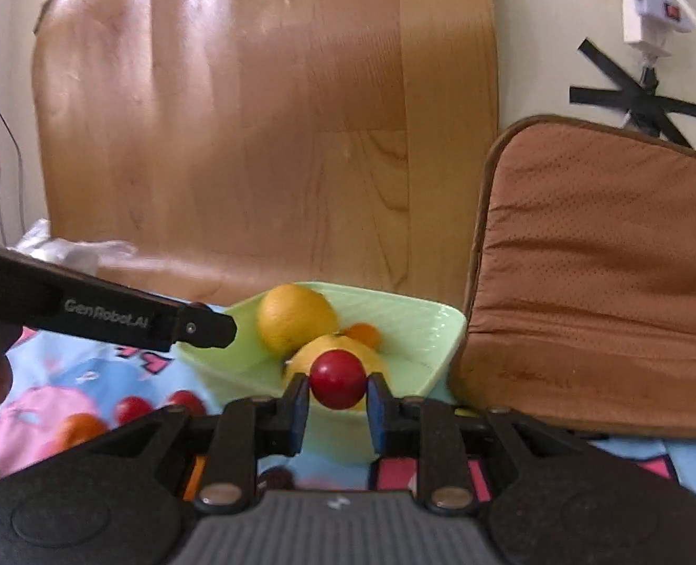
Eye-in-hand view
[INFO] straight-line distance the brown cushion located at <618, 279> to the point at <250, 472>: 389 mm
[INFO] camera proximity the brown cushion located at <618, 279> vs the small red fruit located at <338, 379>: The small red fruit
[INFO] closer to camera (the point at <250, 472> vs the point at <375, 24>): The point at <250, 472>
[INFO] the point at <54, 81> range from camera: 468 mm
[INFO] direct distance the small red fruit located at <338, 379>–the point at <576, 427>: 186 mm
